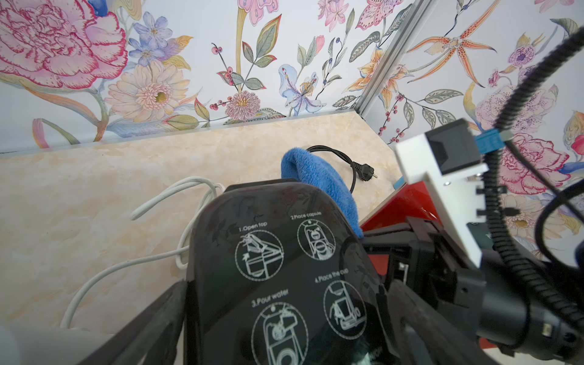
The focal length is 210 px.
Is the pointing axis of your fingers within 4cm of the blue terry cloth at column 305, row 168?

Yes

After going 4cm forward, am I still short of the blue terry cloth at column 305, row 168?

Yes

